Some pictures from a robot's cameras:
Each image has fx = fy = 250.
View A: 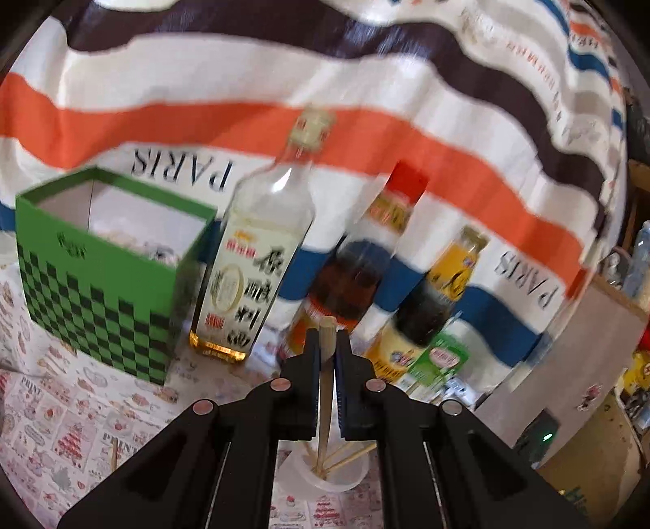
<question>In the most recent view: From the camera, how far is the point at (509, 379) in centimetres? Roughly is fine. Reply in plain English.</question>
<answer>The point at (509, 379) sits about 32 cm away.</answer>
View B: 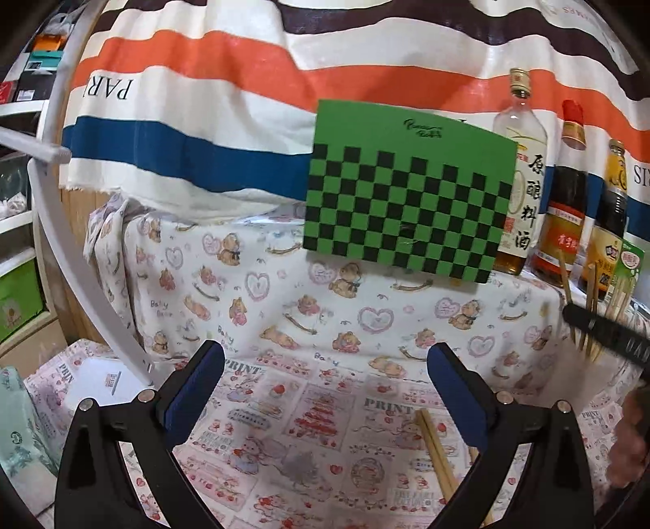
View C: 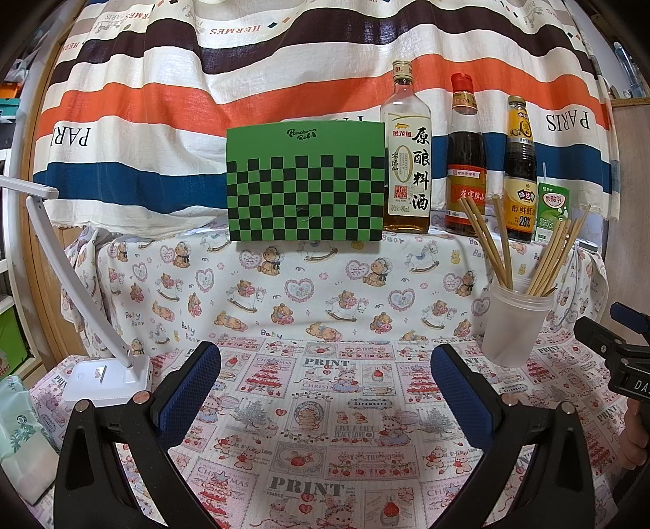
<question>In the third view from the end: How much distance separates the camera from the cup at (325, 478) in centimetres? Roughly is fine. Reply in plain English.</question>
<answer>Looks like 19 cm.</answer>
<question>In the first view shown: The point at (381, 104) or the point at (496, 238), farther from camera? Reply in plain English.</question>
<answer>It's the point at (496, 238).</answer>
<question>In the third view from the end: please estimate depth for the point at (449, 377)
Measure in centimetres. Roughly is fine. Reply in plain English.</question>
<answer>31 cm or so.</answer>
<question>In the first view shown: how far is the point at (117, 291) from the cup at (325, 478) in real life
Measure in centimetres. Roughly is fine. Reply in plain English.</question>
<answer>Close to 25 cm.</answer>
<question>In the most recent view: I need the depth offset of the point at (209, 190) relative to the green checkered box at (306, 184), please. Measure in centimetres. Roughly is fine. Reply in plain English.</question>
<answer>The gap is 7 cm.</answer>
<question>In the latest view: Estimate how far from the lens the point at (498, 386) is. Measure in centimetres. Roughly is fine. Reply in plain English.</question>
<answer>Around 21 cm.</answer>
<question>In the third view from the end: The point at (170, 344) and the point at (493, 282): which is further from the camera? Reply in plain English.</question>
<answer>The more distant is the point at (493, 282).</answer>
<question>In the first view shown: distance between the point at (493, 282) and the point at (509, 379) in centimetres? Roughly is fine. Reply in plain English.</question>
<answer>Best guess: 19 cm.</answer>
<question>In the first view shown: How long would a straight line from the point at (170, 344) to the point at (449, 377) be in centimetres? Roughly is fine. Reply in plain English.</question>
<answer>roughly 35 cm</answer>
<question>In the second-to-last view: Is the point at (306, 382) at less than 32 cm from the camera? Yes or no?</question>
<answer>yes</answer>
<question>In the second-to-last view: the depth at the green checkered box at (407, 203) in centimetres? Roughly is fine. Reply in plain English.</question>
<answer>Somewhere near 18 cm.</answer>
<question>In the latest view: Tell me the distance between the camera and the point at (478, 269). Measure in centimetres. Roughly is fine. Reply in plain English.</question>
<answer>The depth is 30 cm.</answer>
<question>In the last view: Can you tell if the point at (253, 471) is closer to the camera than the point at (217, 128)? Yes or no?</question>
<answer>yes</answer>
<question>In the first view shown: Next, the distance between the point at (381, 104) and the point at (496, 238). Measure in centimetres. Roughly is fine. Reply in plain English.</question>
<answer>It comes to 22 cm.</answer>
